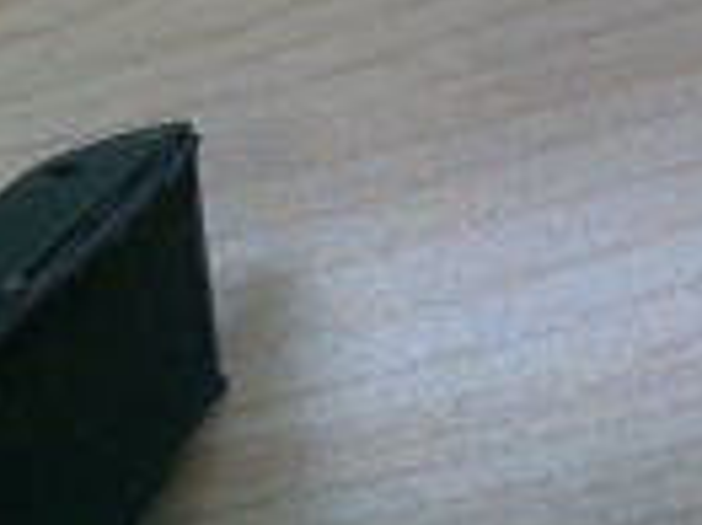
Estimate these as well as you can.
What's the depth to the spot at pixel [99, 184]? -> about 8.4 cm
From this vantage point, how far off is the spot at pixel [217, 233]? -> about 11.1 cm
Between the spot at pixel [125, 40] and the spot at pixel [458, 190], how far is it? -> about 3.7 cm
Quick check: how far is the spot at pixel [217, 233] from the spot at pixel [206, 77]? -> about 1.6 cm
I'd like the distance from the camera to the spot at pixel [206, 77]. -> about 11.7 cm
